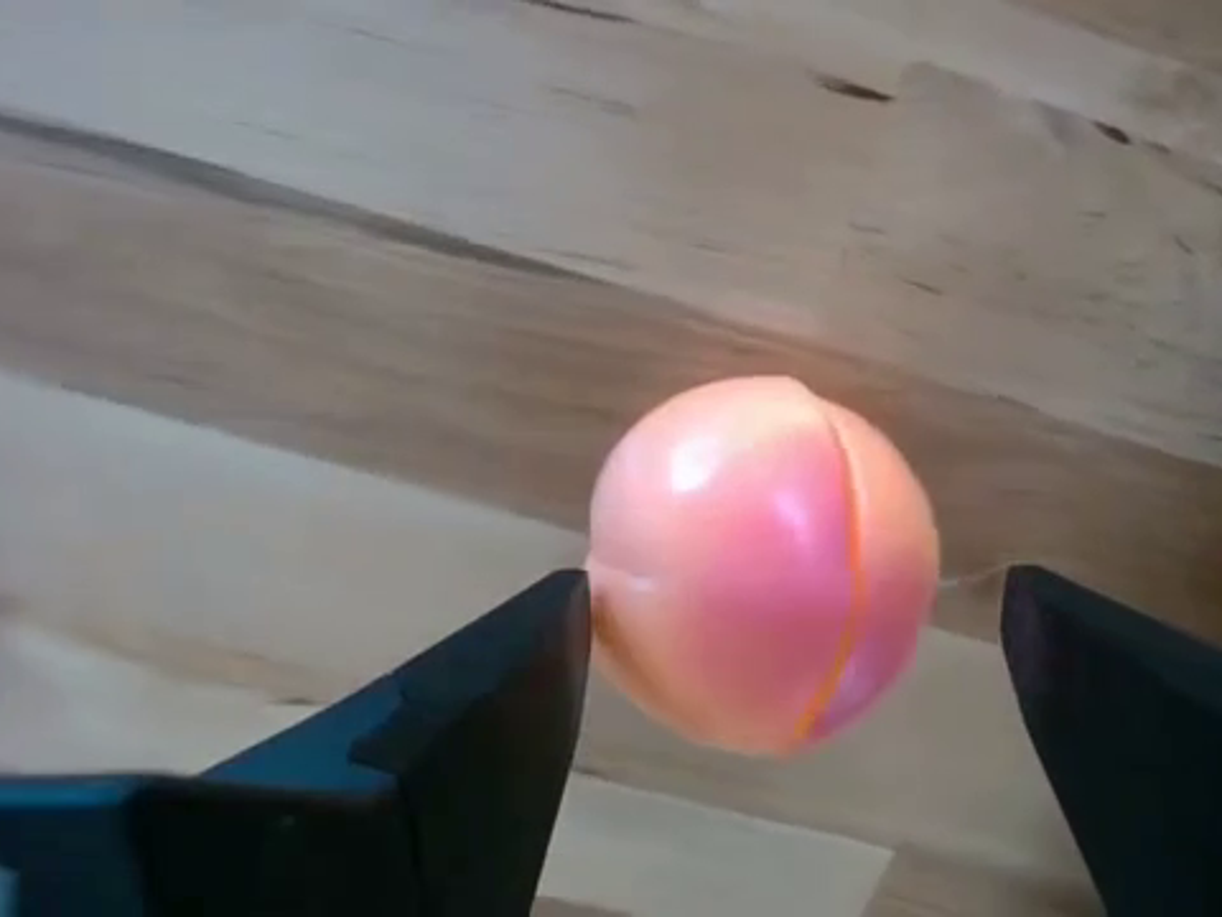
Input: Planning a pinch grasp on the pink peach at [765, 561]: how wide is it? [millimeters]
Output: around 51 millimeters
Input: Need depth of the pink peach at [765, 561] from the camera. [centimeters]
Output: around 10.4 centimeters
